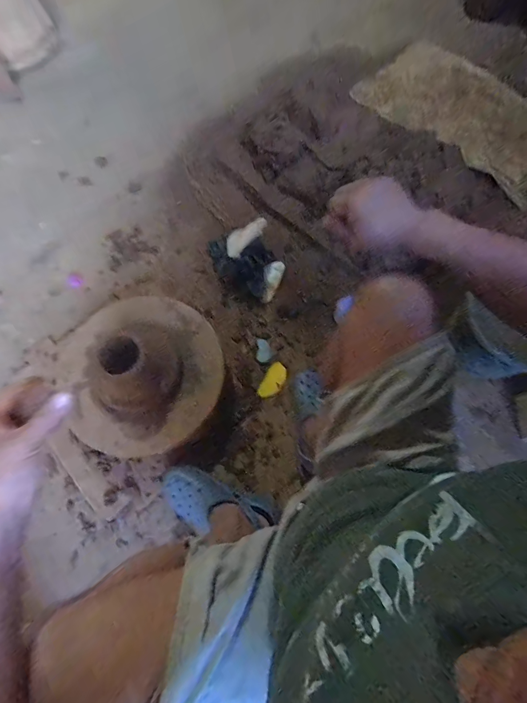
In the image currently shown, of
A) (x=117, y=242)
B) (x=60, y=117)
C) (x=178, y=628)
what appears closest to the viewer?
(x=178, y=628)

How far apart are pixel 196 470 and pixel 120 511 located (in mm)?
203

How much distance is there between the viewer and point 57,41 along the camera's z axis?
1.241 meters

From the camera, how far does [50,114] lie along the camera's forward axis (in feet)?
3.835

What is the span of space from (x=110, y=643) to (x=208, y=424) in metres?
0.524

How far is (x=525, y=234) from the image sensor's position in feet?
1.108

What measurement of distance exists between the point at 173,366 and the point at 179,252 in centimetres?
43.5

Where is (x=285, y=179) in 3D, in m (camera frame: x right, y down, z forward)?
(0.071, -0.558, 1.041)

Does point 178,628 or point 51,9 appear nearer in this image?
point 178,628

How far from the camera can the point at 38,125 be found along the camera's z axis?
1161mm

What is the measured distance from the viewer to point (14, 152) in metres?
1.130

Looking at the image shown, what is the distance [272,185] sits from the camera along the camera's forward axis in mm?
1072

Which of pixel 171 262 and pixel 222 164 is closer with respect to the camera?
pixel 171 262

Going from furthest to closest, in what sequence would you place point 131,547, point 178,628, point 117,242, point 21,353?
point 117,242, point 21,353, point 131,547, point 178,628

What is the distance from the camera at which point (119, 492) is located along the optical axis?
0.772 m

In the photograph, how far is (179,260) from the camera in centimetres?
101.8

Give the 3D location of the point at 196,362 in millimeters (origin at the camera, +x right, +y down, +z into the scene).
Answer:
(-165, 27, 786)

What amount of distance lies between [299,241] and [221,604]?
0.964 meters

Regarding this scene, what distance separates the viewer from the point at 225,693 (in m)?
0.328

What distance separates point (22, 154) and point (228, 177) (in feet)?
2.400

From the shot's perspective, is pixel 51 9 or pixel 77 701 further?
pixel 51 9

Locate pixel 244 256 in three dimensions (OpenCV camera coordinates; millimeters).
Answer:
(-57, -278, 940)

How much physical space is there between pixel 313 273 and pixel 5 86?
1.317 metres
